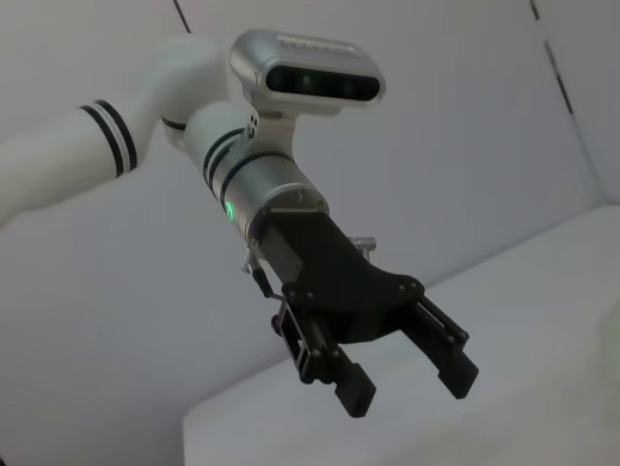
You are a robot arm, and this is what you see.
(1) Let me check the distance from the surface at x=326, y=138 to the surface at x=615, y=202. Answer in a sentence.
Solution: From the surface at x=326, y=138 to the surface at x=615, y=202 it is 0.384 m.
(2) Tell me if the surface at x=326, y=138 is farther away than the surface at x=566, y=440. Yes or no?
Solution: yes
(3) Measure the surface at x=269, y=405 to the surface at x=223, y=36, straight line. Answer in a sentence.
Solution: distance from the surface at x=269, y=405 to the surface at x=223, y=36 is roughly 0.427 m
